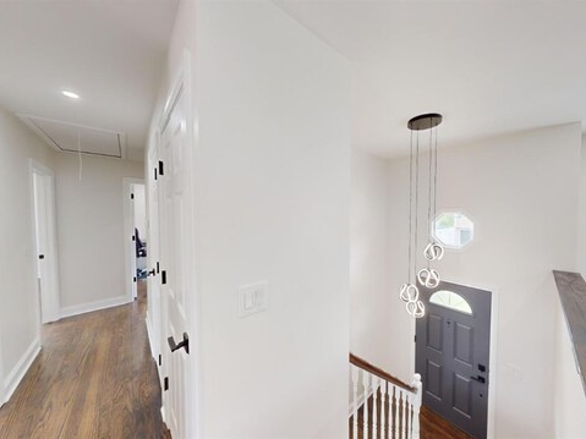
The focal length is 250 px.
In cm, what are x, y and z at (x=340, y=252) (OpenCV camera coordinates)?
(27, 18, 133)

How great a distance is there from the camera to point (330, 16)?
108cm

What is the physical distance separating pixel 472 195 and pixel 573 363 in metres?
1.88

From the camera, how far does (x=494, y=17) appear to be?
3.37 feet

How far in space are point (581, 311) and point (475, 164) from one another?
1.89 m

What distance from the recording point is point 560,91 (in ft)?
5.22

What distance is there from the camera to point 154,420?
1.98 m

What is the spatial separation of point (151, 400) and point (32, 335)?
1733 millimetres

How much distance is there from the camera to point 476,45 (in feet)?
3.99

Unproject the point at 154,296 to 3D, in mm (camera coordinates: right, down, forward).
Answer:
(-1387, 792, 2746)

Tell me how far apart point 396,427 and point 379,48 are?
264cm

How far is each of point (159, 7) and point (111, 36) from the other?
40 centimetres

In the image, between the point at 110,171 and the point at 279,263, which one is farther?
the point at 110,171

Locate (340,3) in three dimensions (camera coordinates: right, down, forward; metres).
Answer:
(0.20, -0.89, 1.01)

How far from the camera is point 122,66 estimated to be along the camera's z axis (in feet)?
5.58

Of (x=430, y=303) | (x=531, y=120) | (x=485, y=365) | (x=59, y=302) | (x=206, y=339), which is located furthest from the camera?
(x=59, y=302)

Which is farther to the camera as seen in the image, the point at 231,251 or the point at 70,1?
the point at 70,1

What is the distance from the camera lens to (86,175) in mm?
4123

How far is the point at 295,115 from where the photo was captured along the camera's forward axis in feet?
3.70

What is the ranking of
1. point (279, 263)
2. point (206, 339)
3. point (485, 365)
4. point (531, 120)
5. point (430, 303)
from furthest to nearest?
point (430, 303), point (485, 365), point (531, 120), point (279, 263), point (206, 339)

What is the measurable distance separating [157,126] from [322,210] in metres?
1.48

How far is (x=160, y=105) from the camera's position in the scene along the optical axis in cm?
186

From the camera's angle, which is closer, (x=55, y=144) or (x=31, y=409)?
(x=31, y=409)
